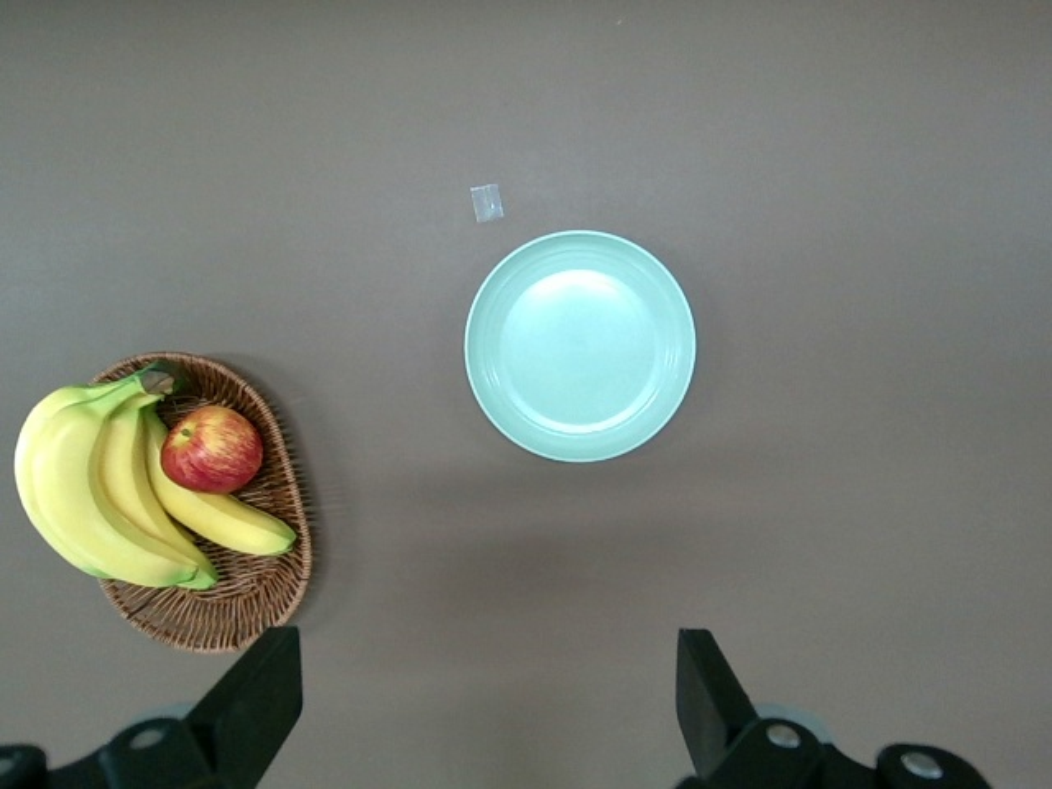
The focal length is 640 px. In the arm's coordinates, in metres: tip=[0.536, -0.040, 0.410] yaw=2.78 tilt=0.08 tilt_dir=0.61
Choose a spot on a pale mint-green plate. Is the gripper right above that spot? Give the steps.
Pale mint-green plate: pixel (579, 337)
Where the gripper would land: (539, 402)
Gap right in the image: about 0.035 m
Gap up in the image: about 0.056 m
Image right, in the arm's axes = (cos(yaw), sin(yaw)) = (cos(2.78), sin(2.78)) = (-0.935, 0.354)
Image up, in the arm's axes = (-sin(yaw), cos(yaw)) = (-0.354, -0.935)
Move = gap right * image right + gap up * image up = 0.035 * (-0.935, 0.354) + 0.056 * (-0.354, -0.935) = (-0.053, -0.040) m
Target = tip + move = (0.536, -0.040) + (-0.053, -0.040) = (0.483, -0.080) m
Length of the move = sqrt((-0.053)^2 + (-0.040)^2) = 0.066 m
Lined up (within 0.02 m)? 0.066 >= 0.02, so no
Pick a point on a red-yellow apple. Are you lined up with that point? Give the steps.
Red-yellow apple: pixel (214, 451)
Where the gripper would land: (539, 402)
Gap right in the image: about -0.270 m
Gap up in the image: about -0.030 m
Image right, in the arm's axes = (cos(yaw), sin(yaw)) = (cos(2.78), sin(2.78)) = (-0.935, 0.354)
Image up, in the arm's axes = (-sin(yaw), cos(yaw)) = (-0.354, -0.935)
Move = gap right * image right + gap up * image up = -0.270 * (-0.935, 0.354) + (-0.030) * (-0.354, -0.935) = (0.263, -0.068) m
Target = tip + move = (0.536, -0.040) + (0.263, -0.068) = (0.799, -0.108) m
Length of the move = sqrt(0.263^2 + (-0.068)^2) = 0.272 m
Lined up (within 0.02 m)? 0.272 >= 0.02, so no
